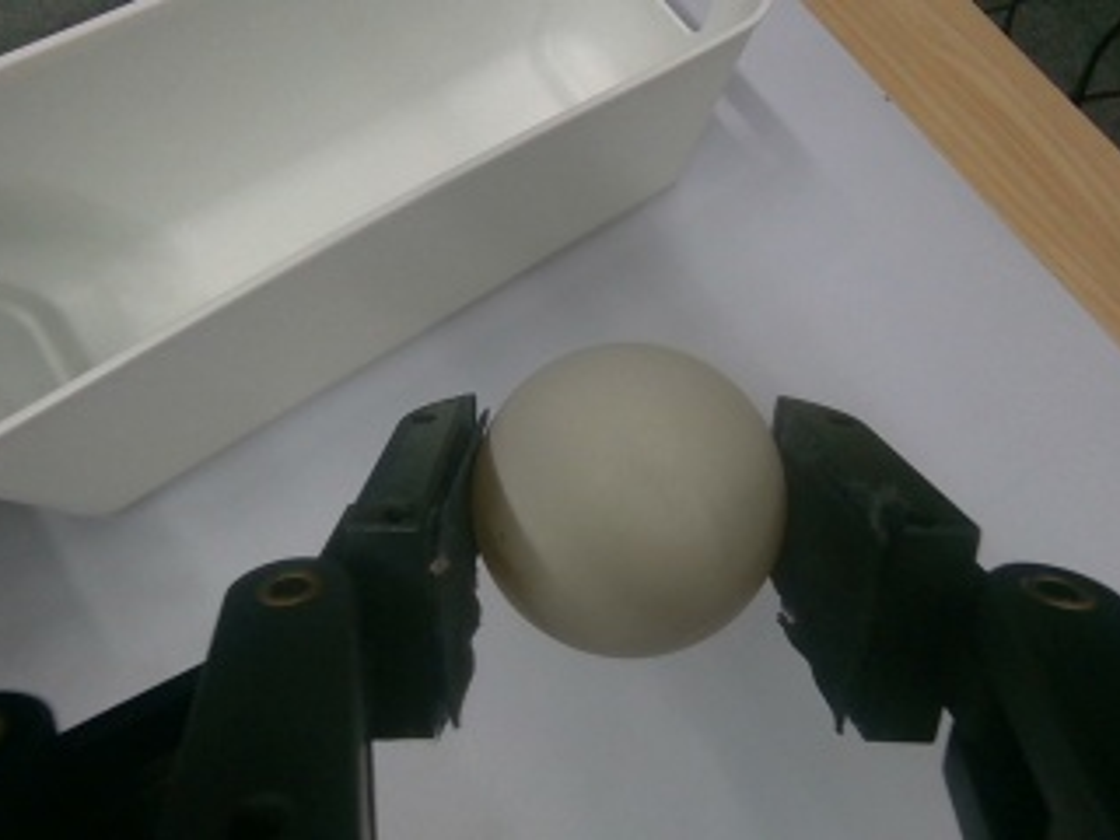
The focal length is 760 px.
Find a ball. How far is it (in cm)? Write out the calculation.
Location: (628, 488)
Endpoints: (474, 500), (782, 500)
Size in the image = 782 - 474 = 308 px
Actual size: about 3.7 cm
Distance = focal length * actual size / size in the image = 760 * 3.7 / 308 = 9.1 cm
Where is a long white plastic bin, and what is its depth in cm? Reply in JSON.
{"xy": [246, 180], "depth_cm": 28.8}
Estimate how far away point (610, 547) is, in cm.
8.6
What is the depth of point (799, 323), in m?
0.300
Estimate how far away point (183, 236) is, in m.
0.287
